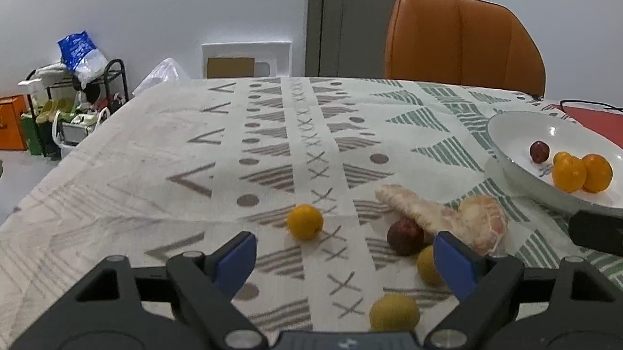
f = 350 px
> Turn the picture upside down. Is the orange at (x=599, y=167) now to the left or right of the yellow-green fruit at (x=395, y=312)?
left
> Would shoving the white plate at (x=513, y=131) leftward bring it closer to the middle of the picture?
yes
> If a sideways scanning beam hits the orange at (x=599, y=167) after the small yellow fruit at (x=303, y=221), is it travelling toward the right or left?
right
